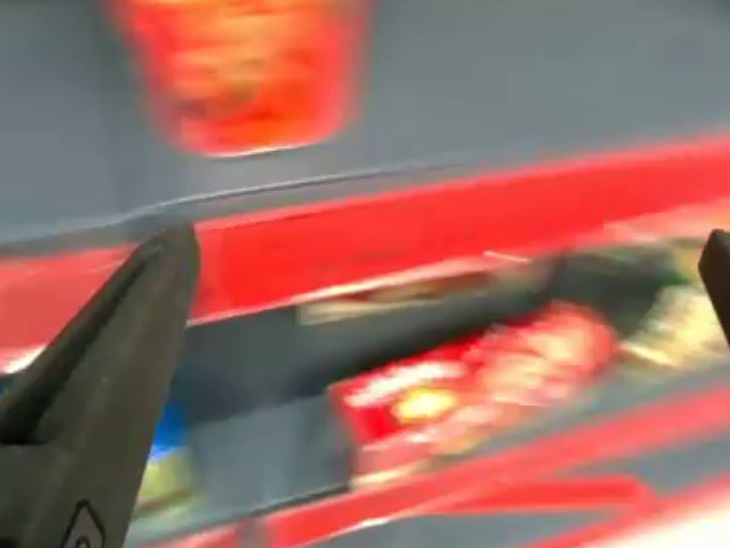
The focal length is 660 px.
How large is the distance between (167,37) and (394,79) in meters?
0.106

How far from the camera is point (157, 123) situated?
0.900 ft

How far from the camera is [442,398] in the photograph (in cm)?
53.2

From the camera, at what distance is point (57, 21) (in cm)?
30.5

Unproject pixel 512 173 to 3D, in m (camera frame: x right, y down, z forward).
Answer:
(0.062, -0.043, 0.274)

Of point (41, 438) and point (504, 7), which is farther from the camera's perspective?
point (504, 7)

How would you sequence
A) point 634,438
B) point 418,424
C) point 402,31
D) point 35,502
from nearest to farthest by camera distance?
1. point 35,502
2. point 402,31
3. point 418,424
4. point 634,438

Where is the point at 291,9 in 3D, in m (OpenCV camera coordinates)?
(-0.024, -0.089, 0.221)

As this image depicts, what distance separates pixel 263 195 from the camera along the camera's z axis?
0.257 metres

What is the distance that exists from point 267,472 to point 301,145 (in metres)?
0.404

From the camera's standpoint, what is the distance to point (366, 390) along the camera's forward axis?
0.531m

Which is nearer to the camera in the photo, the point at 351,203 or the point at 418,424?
the point at 351,203

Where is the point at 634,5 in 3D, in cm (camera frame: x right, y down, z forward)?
(14.5, -14.4, 34.1)

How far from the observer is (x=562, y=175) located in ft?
0.911

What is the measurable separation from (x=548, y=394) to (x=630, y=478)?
0.443 meters

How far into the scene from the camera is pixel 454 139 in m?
0.278

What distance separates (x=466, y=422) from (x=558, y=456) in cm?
15.0

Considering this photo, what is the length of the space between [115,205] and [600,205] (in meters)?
0.201

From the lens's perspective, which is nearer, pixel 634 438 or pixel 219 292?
pixel 219 292

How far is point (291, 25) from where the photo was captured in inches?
8.85

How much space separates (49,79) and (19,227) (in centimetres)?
7.9

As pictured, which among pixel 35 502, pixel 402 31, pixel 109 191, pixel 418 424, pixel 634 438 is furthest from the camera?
pixel 634 438

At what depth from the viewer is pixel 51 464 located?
0.250 ft
